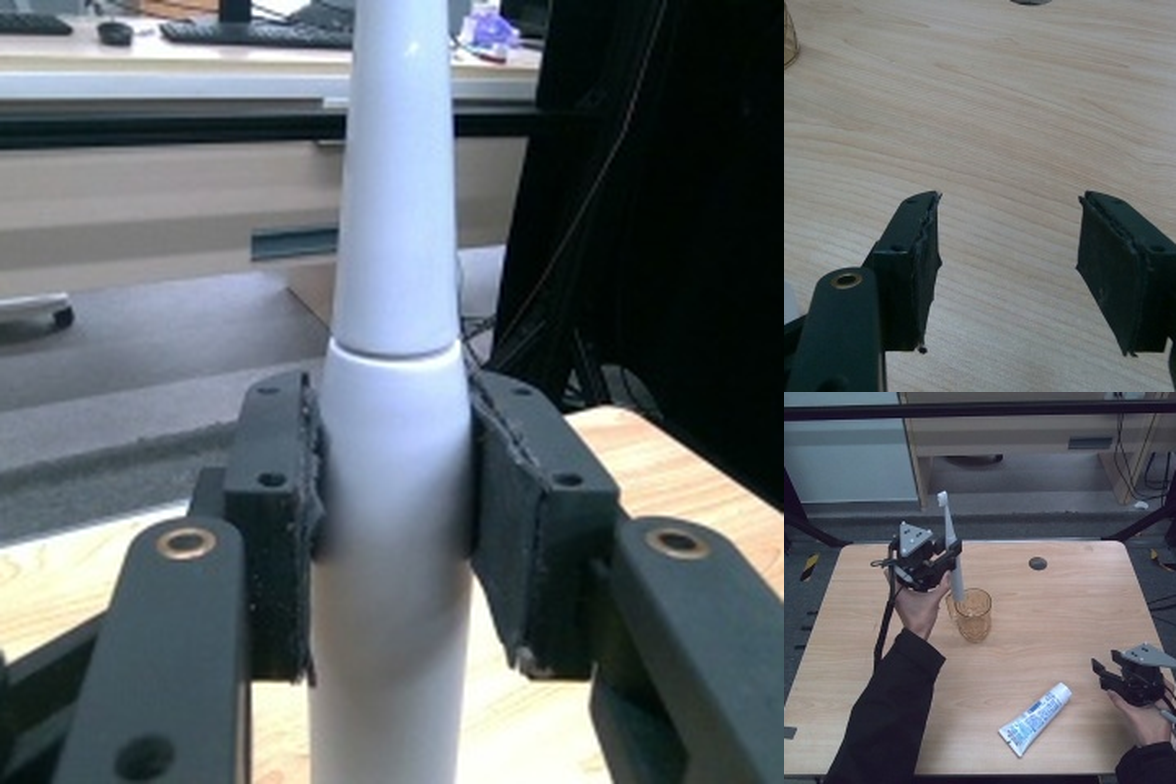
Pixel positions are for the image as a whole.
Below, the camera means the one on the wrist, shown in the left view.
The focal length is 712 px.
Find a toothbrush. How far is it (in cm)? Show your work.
Location: (393, 426)
Edges: (321, 392), (465, 392)
Apparent size = 465 − 321 = 144 px
Actual size ≈ 1.9 cm
Distance = focal length × actual size ÷ apparent size = 712 × 1.9 ÷ 144 = 9.4 cm
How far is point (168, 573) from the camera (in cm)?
6.6
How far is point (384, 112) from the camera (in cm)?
8.6
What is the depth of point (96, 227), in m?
1.28
